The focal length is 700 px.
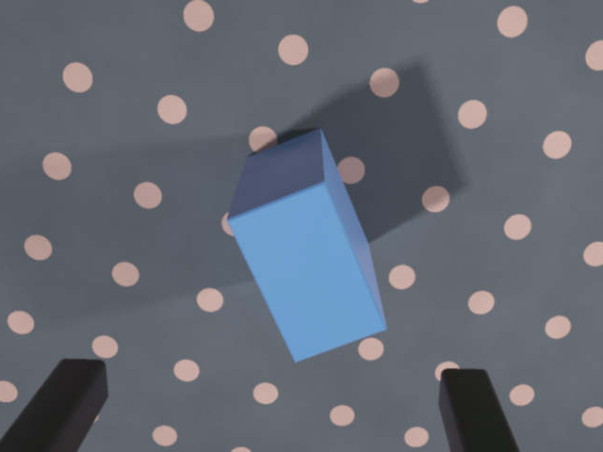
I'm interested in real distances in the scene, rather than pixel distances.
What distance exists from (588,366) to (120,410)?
0.891 feet

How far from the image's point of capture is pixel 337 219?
0.869 feet

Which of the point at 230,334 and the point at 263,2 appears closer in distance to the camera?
the point at 263,2

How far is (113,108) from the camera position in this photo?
34.6 centimetres

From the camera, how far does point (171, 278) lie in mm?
378

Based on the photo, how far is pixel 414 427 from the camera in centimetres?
41.0

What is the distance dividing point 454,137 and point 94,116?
0.590 ft

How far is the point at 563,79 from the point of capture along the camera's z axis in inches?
13.32

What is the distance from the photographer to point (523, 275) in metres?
0.38

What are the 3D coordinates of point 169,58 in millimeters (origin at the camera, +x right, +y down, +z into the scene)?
(-64, -81, 337)

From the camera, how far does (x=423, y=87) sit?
13.41 inches

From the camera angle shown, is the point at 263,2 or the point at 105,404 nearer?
the point at 263,2

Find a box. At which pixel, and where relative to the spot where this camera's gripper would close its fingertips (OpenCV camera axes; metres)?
[306,247], offset (0.008, -0.022, 0.134)

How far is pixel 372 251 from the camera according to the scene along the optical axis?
371 millimetres

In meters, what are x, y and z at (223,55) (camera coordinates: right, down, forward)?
(-0.037, -0.082, 0.336)

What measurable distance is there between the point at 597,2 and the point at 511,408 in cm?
22.8

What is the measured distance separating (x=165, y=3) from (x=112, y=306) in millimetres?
164
